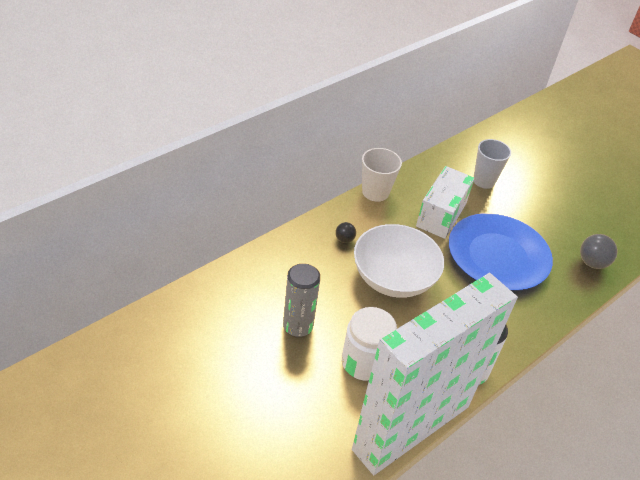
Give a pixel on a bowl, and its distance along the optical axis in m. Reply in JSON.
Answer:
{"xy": [398, 260], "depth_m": 1.394}

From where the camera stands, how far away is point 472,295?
0.985 metres

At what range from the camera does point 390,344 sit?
0.917 m

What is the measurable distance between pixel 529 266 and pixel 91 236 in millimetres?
828

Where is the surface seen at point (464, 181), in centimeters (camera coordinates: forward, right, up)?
(146.5, 28.4, 11.5)

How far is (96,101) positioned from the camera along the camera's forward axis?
274.8 centimetres

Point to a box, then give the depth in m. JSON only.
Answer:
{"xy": [444, 202], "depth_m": 1.417}

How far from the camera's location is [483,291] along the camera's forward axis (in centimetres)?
99.2

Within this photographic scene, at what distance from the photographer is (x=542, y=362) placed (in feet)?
6.942

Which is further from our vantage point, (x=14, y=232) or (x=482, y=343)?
(x=14, y=232)

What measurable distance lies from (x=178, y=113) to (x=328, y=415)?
1.829 meters

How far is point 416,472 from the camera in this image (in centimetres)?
184.6

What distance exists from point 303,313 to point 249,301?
13.4cm

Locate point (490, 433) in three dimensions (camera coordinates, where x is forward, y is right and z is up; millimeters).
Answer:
(1942, 444, -504)

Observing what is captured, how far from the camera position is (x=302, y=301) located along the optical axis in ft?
3.886

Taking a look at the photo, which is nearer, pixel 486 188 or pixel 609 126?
pixel 486 188

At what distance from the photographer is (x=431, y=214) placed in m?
1.429

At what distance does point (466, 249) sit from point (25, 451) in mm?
839

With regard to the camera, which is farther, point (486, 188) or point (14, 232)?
point (486, 188)
